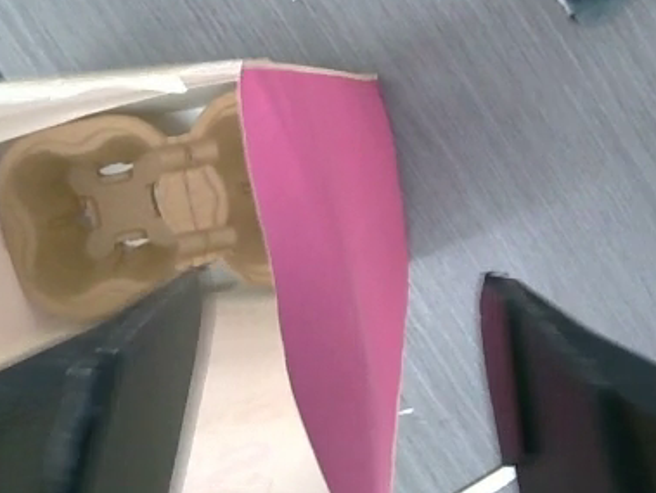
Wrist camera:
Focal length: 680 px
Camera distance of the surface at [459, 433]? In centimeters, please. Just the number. 41.6
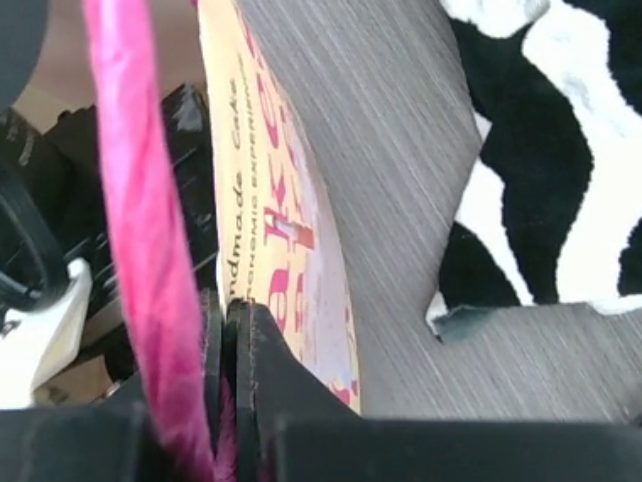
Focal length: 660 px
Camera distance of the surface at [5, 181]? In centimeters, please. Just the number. 16.5
